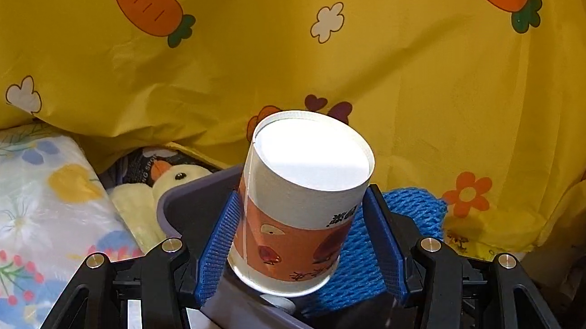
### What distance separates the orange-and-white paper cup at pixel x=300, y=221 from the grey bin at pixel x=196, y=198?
18 cm

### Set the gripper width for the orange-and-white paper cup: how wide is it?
5 cm

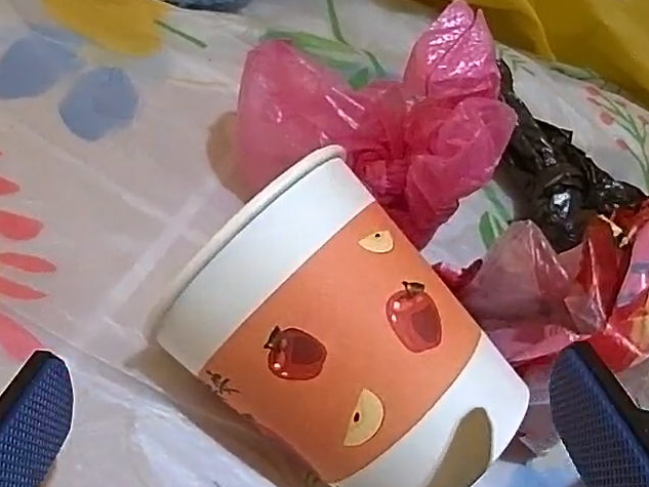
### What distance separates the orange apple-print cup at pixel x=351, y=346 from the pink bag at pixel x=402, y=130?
8 cm

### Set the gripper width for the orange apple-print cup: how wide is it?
6 cm

